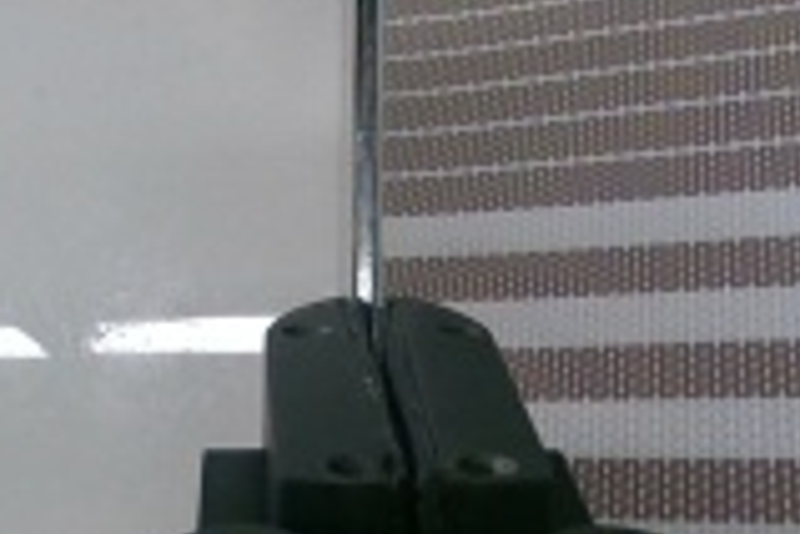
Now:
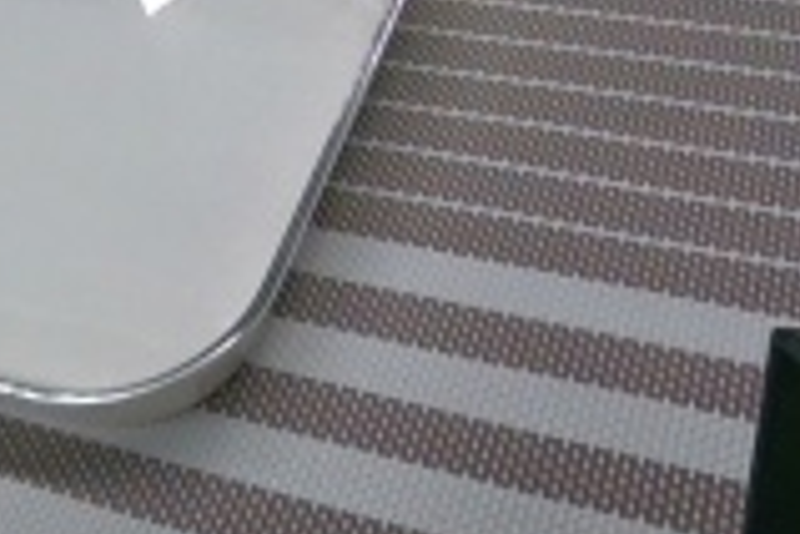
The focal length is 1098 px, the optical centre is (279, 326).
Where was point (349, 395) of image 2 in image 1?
[778, 348]
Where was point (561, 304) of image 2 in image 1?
out of view
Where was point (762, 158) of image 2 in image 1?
out of view
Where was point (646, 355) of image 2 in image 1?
out of view
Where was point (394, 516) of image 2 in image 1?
out of view
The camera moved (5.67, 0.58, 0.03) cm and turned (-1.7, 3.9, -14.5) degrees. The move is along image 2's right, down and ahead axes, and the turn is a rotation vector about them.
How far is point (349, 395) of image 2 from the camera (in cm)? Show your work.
Match in image 1: (778, 348)
Lens distortion: small
Without the rotation = (778, 348) rotated by (1.7, -3.9, 14.5) degrees = (674, 427)
Disparity in x = 674 - 349 = 325 px
Pixels from centre = 674 - 279 = 395 px
Depth = (focal length * move right - pixels from centre * move ahead) / disparity = (1098 * 5.67 - 395 * 0.03) / 325 = (6225.66 - 11.85) / 325 = 6213.81 / 325 = 19.1 cm
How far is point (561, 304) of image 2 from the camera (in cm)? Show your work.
Match in image 1: out of view, so can't triangulate
Depth: about 19.5 cm
